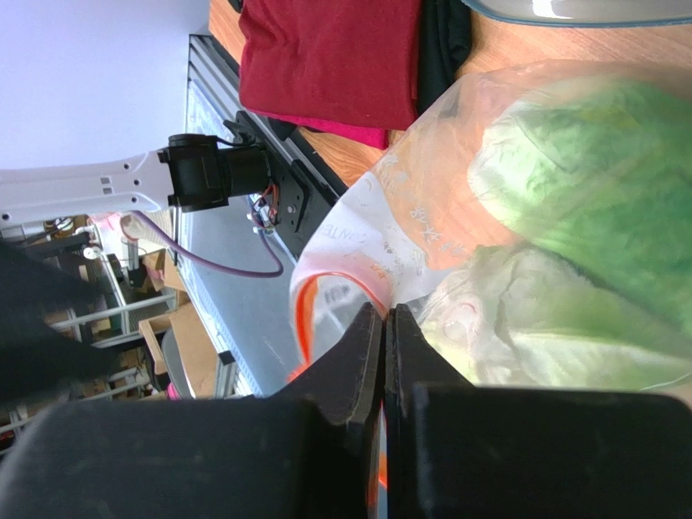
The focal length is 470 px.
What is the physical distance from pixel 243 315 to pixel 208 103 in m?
0.369

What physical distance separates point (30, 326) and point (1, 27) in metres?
0.667

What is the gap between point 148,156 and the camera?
515 millimetres

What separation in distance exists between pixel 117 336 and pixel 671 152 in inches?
200.68

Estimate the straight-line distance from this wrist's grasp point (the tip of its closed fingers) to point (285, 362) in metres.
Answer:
0.625

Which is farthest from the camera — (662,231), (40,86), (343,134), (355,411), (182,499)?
(40,86)

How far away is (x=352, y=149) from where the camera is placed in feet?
1.590

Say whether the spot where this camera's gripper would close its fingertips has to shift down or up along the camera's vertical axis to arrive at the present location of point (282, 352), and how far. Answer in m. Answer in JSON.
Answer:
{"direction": "down", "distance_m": 0.132}

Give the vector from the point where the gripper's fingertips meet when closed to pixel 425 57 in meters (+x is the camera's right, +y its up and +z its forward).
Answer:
(0.050, 0.171, 0.201)

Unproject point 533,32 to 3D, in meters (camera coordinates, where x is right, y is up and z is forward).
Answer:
(0.123, 0.149, 0.294)

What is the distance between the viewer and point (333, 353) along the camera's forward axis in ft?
0.329

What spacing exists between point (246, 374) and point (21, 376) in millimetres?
756

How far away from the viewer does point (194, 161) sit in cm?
54.3

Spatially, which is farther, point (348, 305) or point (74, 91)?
point (74, 91)

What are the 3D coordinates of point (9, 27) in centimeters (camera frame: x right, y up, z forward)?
(-45.8, 31.7, 66.7)

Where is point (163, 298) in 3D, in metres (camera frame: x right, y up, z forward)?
(-1.799, -0.384, 4.776)

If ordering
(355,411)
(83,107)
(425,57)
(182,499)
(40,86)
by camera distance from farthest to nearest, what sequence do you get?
(83,107), (40,86), (425,57), (355,411), (182,499)

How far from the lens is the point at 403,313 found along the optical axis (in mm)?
128

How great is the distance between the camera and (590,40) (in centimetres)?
26.5

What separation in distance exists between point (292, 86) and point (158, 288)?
471.0 centimetres

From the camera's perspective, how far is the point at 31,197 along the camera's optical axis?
445 millimetres

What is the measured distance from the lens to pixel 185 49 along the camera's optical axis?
79.7 cm

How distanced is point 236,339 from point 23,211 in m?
0.529

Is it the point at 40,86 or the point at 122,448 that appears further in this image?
the point at 40,86

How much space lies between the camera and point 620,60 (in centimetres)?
25.3

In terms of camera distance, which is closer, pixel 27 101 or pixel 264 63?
pixel 264 63

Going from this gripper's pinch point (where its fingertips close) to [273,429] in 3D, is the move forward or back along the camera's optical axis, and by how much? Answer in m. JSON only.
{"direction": "back", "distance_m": 0.115}
